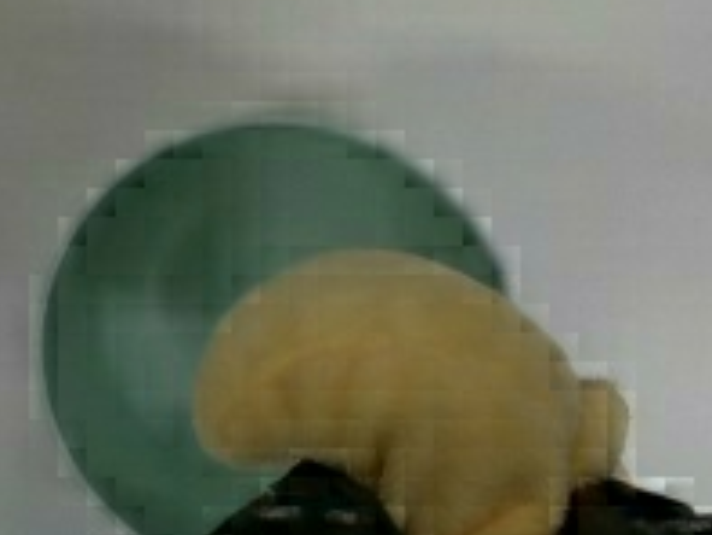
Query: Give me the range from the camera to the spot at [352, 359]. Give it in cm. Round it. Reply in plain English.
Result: In this image, the depth of the spot at [352, 359] is roughly 17 cm.
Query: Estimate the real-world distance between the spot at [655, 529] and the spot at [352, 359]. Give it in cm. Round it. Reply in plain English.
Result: The estimated distance from the spot at [352, 359] to the spot at [655, 529] is 5 cm.
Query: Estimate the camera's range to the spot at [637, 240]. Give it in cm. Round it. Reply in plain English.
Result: Along the camera's viewing axis, the spot at [637, 240] is 36 cm out.
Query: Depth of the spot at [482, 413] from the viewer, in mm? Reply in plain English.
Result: The spot at [482, 413] has a depth from the camera of 165 mm.
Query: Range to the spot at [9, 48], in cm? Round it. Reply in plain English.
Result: The z-distance from the camera to the spot at [9, 48] is 34 cm.
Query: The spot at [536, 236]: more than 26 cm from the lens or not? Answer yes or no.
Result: Yes.
